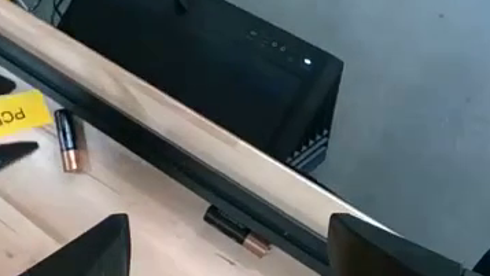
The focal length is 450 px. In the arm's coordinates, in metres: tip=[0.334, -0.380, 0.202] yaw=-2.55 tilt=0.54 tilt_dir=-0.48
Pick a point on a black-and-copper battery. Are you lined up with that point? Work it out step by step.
Black-and-copper battery: at (67, 139)
Where the gripper would land: (293, 215)
Error right in the image: about -0.167 m
Error up in the image: about 0.057 m
Image right, in the arm's axes = (cos(yaw), sin(yaw)) = (cos(-2.55), sin(-2.55)) = (-0.830, -0.558)
Image up, in the arm's axes = (-sin(yaw), cos(yaw)) = (0.558, -0.830)
Move = error right * image right + error up * image up = -0.167 * (-0.830, -0.558) + 0.057 * (0.558, -0.830) = (0.170, 0.046) m
New position = tip + move = (0.334, -0.380) + (0.170, 0.046) = (0.504, -0.334) m
Distance to move = sqrt(0.170^2 + 0.046^2) = 0.176 m
Lined up (within 0.02 m)? 0.176 >= 0.02, so no
